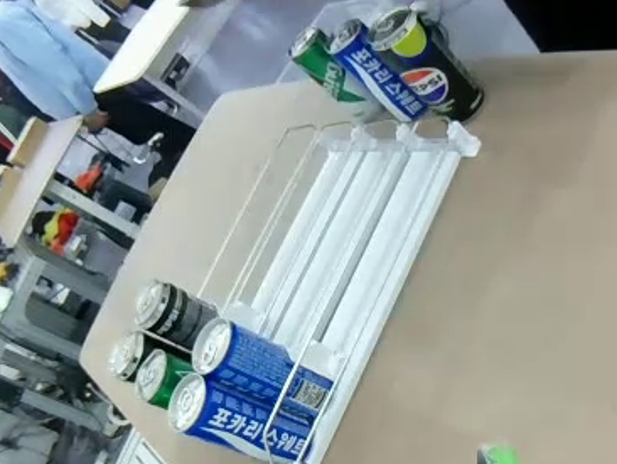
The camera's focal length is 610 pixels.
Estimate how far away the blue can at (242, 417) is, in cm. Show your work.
Real size ~ 4.9 cm
Opposite edges: (230, 448), (251, 396)
Size in pixels = sqrt((251 - 230)**2 + (448 - 396)**2) = 56 px
Distance from the camera = focal length * real size / size in pixels = 610 * 4.9 / 56 = 53.4 cm
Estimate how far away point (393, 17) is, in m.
0.56
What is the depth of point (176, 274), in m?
0.94
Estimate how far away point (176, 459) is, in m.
0.73
